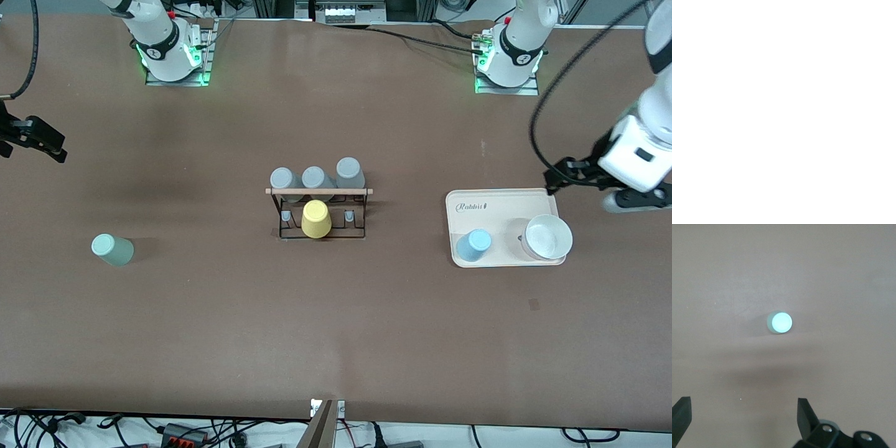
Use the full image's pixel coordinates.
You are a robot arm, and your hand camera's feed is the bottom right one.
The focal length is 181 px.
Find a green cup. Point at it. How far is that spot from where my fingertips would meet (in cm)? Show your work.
Where the fingertips would meet: pixel (746, 402), depth ≈ 16.4 cm
Green cup: pixel (779, 322), depth ≈ 50.0 cm
Forward = object depth − fingertip depth = 50.0 − 16.4 = 33.6 cm
Right of the fingertips ≈ 7.0 cm
Down from the fingertips ≈ -9.8 cm
Total distance = √(forward² + right² + down²) = √(33.6² + 7.0² + (-9.8)²) = 35.7 cm
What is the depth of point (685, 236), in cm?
54.7
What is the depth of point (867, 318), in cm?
58.2
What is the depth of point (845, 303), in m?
0.576
